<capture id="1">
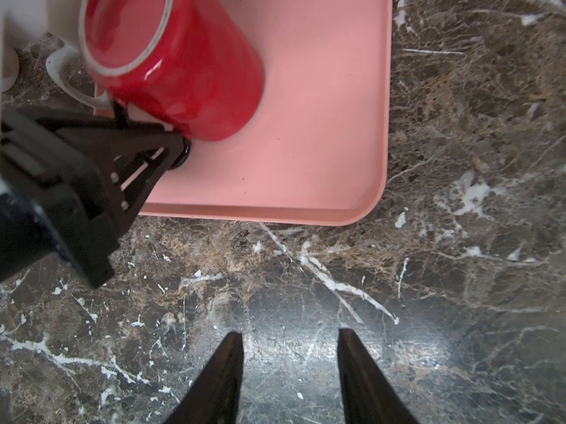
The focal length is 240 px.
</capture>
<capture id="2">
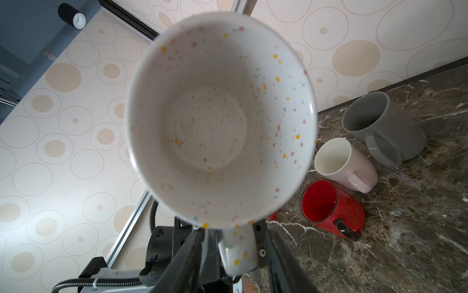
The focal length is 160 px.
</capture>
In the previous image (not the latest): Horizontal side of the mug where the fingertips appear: right
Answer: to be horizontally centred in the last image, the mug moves left.
